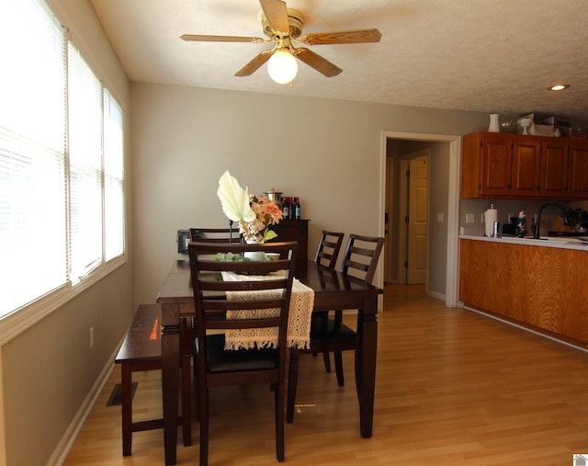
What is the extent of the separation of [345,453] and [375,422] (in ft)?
1.13

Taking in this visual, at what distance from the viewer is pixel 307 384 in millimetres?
2480

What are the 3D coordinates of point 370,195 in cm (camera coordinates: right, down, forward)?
(91, -45, 433)

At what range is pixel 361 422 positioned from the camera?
190cm

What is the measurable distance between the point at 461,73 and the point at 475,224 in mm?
2046

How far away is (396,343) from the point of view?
3316mm

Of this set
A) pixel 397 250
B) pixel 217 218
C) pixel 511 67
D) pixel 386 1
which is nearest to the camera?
pixel 386 1

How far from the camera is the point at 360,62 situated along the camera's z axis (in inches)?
122

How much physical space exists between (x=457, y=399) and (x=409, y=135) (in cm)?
303

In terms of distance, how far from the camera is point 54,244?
1.70 metres

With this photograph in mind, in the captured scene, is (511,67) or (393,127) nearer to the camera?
(511,67)

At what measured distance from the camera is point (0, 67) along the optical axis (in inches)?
48.8

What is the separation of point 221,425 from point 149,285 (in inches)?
84.9

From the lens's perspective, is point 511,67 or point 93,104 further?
point 511,67

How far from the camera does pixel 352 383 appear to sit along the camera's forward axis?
2.50 metres

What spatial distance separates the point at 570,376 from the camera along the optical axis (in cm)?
266

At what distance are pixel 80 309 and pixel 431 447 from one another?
199 cm

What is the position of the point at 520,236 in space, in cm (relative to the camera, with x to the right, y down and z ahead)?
(252, 4, 405)

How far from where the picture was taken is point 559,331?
10.9 ft

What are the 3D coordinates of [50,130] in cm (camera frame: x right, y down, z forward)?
(-112, -47, 167)

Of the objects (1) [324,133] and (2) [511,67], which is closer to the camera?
(2) [511,67]

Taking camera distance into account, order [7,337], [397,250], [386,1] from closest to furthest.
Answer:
[7,337] < [386,1] < [397,250]

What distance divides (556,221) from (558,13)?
3.37m
